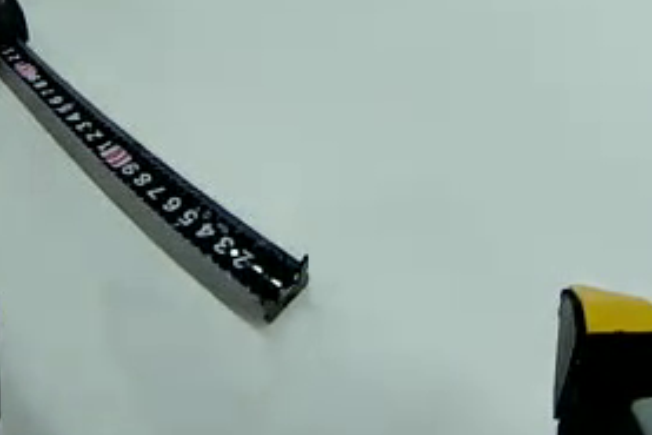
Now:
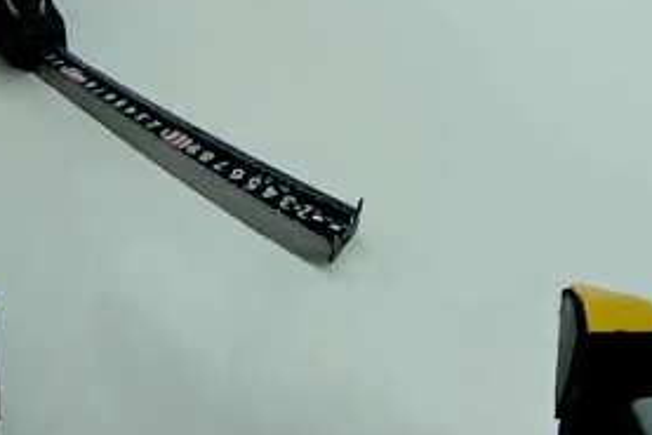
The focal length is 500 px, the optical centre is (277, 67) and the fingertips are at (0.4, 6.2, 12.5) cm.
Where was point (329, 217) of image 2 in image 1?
[270, 270]
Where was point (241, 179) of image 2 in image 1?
[175, 212]
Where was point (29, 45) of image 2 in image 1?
out of view
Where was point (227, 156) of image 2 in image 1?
[165, 180]
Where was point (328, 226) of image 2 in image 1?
[268, 281]
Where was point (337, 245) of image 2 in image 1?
[281, 301]
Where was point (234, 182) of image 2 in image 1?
[165, 215]
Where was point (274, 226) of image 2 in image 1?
[206, 274]
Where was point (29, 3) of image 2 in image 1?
out of view
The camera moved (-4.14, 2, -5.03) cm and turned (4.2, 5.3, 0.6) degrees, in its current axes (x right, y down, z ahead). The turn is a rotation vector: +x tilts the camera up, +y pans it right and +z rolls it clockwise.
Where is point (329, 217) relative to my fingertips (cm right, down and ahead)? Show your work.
In image 1: (270, 270)
Lens distortion: small
With the camera's turn undone = (270, 270) rotated by (-4.2, -5.3, -0.6) degrees = (225, 316)
Parallax in x = 225 − 329 = -104 px
Pixels from centre = 225 − 277 = -52 px
Depth = (focal length × move right − pixels from centre × move ahead) ÷ parallax = (500 × (-4.14) − (-52) × (-5.03)) ÷ (-104) = (-2070 − 261.56) ÷ (-104) = -2331.56 ÷ (-104) = 22.4 cm
Right of the camera ≈ 2.4 cm
Down from the camera ≈ 7.0 cm
From the fingertips = (right, down, depth) − fingertips = (2.4, 7.0, 22.4) − (0.4, 6.2, 12.5) = (2.0, 0.8, 9.9) cm
Is that point where the fingertips would close? no
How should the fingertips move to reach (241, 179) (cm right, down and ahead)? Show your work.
In image 1: (175, 212)
Lens distortion: small
With the camera's turn undone = (175, 212) rotated by (-4.2, -5.3, -0.6) degrees = (124, 258)
Parallax in x = 124 − 241 = -117 px
Pixels from centre = 124 − 277 = -153 px
Depth = (focal length × move right − pixels from centre × move ahead) ÷ parallax = (500 × (-4.14) − (-153) × (-5.03)) ÷ (-117) = (-2070 − 769.59) ÷ (-117) = -2839.59 ÷ (-117) = 24.3 cm
Right of the camera ≈ -1.8 cm
Down from the camera ≈ 5.6 cm
From the fingertips = (right, down, depth) − fingertips = (-1.8, 5.6, 24.3) − (0.4, 6.2, 12.5) = (-2.2, -0.6, 11.8) cm
Is that point where the fingertips would close? no
